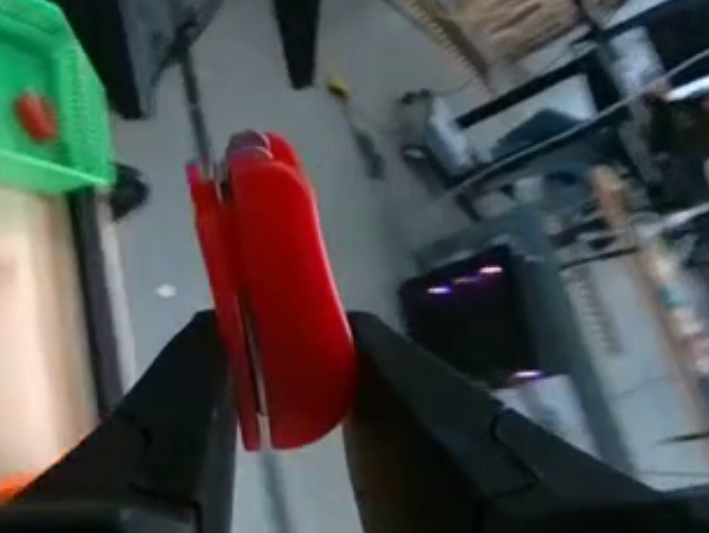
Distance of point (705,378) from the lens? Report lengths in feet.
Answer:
9.0ft or so.
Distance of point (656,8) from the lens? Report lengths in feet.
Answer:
10.9ft or so.
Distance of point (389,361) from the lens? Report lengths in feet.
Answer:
0.3ft or so.
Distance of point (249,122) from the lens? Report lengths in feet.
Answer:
8.7ft or so.
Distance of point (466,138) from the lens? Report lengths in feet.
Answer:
12.8ft or so.
